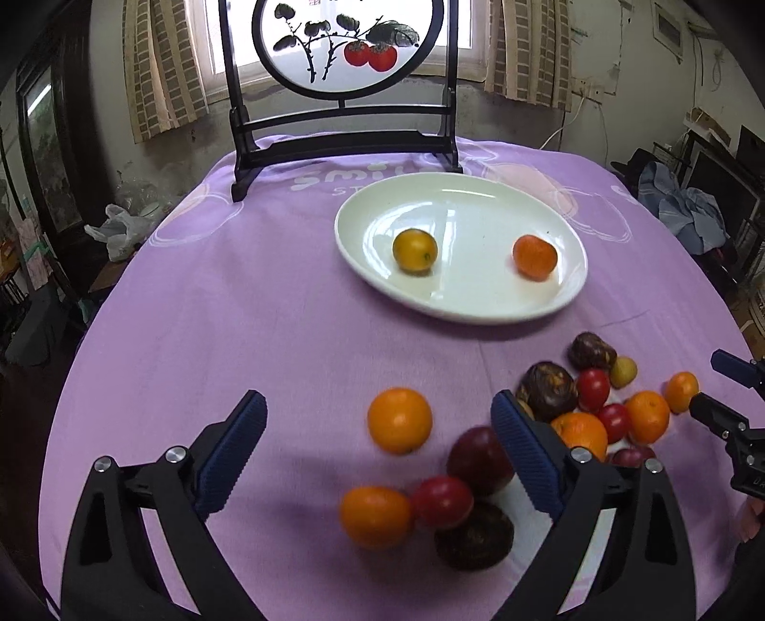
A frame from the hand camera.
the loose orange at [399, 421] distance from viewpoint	147 mm
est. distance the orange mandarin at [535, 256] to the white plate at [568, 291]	44 mm
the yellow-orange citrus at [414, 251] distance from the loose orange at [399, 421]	139 mm
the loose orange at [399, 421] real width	36 mm
